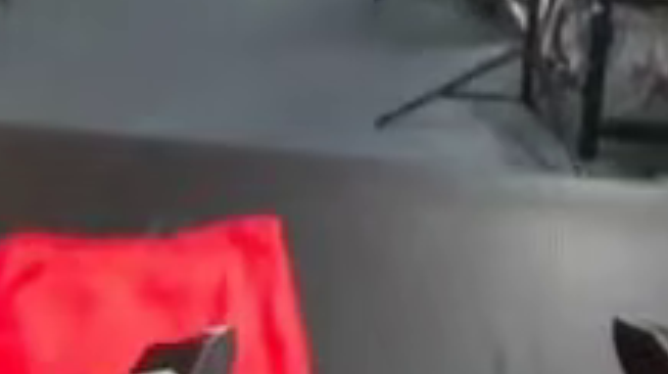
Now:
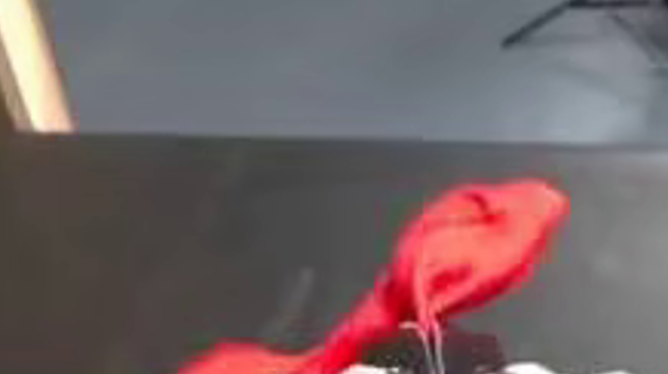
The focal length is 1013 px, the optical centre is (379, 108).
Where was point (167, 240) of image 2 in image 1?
[62, 191]
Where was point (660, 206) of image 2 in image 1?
[399, 195]
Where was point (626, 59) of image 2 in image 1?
[484, 147]
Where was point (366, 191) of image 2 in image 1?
[205, 172]
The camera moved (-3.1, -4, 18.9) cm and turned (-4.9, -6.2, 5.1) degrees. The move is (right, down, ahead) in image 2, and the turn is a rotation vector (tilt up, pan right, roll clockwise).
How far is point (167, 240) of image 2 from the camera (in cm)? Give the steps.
In image 1: (62, 191)
Lens distortion: small
Corrected for the turn = (62, 191) rotated by (4.9, 6.2, -5.1) degrees = (184, 125)
Parallax in y = 125 − 240 = -115 px
Pixels from centre = 125 − 108 = 17 px
Depth = (focal length × move down − pixels from centre × move ahead) ÷ parallax = (1013 × (-4) − 17 × 18.9) ÷ (-115) = (-4052 − 321.3) ÷ (-115) = -4373.3 ÷ (-115) = 38.0 cm
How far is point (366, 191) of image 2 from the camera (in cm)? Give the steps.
In image 1: (205, 172)
Lens distortion: small
Corrected for the turn = (205, 172) rotated by (4.9, 6.2, -5.1) degrees = (319, 95)
Parallax in y = 95 − 191 = -96 px
Pixels from centre = 95 − 108 = -13 px
Depth = (focal length × move down − pixels from centre × move ahead) ÷ parallax = (1013 × (-4) − (-13) × 18.9) ÷ (-96) = (-4052 − (-245.7)) ÷ (-96) = -3806.3 ÷ (-96) = 39.6 cm
